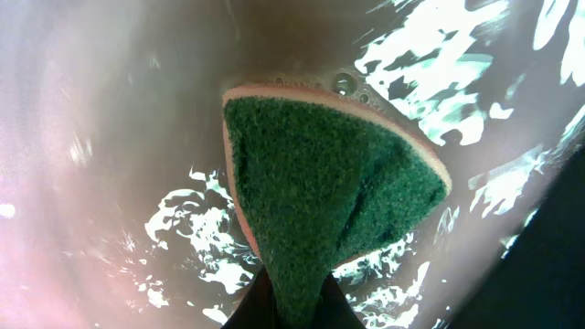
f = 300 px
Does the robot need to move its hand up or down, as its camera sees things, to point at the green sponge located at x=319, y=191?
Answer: up
